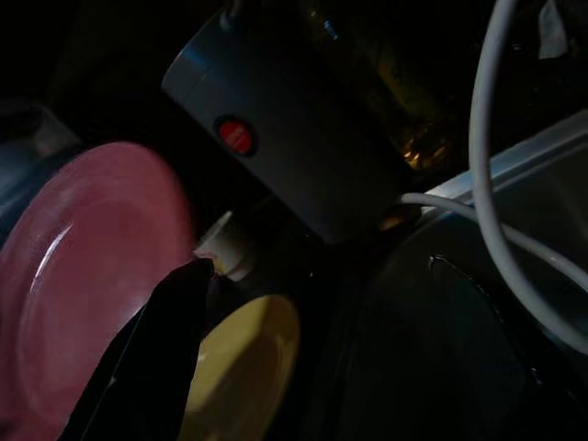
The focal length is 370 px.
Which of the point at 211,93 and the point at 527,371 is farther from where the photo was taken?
the point at 211,93

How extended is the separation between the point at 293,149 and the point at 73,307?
0.21m

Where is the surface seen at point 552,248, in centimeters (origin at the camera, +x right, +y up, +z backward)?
(20.5, -2.9, -28.8)

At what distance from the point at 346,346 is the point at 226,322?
0.13m

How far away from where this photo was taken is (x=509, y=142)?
0.32 meters

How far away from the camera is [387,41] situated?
342 millimetres

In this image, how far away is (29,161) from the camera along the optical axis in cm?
50.3

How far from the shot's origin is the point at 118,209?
22.1 cm

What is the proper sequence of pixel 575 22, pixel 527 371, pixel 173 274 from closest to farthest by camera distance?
pixel 527 371 → pixel 173 274 → pixel 575 22

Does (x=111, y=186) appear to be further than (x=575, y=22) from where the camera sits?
No

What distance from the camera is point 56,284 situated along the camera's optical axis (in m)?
0.24

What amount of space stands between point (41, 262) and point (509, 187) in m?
0.37

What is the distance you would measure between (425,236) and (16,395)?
33.3 cm

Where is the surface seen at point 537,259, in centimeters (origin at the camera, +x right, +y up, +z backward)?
(20.1, -3.9, -29.9)

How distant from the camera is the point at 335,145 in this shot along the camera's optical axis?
13.53 inches

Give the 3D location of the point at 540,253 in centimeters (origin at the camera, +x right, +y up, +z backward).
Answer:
(19.4, -3.2, -28.5)

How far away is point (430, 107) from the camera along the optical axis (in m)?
0.36

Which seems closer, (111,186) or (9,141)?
(111,186)

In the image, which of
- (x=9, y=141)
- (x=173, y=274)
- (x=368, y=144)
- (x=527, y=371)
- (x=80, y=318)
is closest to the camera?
(x=527, y=371)

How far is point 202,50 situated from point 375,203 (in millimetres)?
209

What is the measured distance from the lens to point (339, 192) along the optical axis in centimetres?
35.7

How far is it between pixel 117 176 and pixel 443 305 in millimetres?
197

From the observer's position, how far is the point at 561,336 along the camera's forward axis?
0.20m
